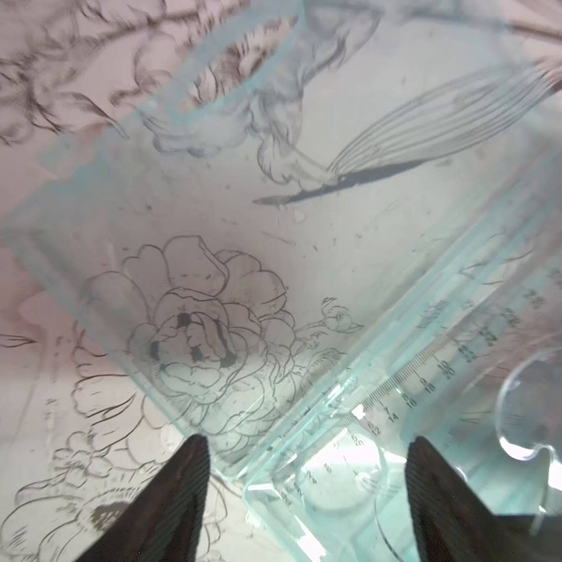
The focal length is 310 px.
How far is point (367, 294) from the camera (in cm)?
16.8
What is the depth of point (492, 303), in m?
0.178
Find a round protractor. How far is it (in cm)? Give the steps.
Position in the image: (338, 478)
Edge pixels: (306, 507), (378, 447)
Size in pixels = √((378 - 306)² + (507 - 447)²) = 94 px
Physical size ≈ 4.7 cm
Depth = focal length · physical size / size in pixels = 310 · 4.7 / 94 = 15.5 cm
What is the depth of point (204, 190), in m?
0.157
